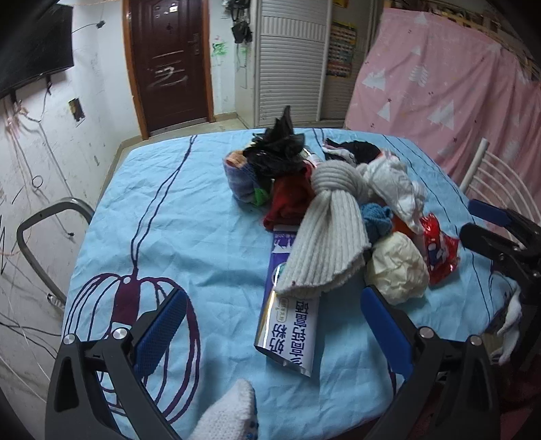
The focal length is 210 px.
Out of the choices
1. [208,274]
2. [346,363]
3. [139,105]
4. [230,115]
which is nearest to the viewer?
[346,363]

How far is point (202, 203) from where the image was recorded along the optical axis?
0.675 ft

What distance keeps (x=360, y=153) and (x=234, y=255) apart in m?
0.202

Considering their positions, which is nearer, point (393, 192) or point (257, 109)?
point (393, 192)

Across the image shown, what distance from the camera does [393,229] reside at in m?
0.156

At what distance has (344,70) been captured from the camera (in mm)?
1792

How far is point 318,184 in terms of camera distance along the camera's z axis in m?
0.168

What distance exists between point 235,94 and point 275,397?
2.601 m

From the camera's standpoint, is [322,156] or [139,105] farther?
[139,105]

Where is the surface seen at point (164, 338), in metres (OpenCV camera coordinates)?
(-0.049, 0.053, 0.076)

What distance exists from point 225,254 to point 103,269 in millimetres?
122

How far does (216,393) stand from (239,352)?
0.033 metres

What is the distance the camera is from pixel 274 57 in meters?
1.466

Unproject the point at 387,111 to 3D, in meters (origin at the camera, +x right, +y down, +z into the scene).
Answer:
(0.868, -0.823, 1.234)

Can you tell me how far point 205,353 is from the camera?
11.2 cm

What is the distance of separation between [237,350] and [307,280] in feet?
0.214

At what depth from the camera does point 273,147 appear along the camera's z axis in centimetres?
15.8

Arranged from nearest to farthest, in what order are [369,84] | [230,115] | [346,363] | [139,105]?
[346,363] < [369,84] < [139,105] < [230,115]

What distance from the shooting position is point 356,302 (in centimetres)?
13.9

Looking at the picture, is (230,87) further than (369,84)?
Yes

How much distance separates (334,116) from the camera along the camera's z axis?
2.236 metres

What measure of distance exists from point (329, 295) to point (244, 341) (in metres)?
0.070

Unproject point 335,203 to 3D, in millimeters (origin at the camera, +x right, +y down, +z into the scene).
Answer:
(49, -12, 152)
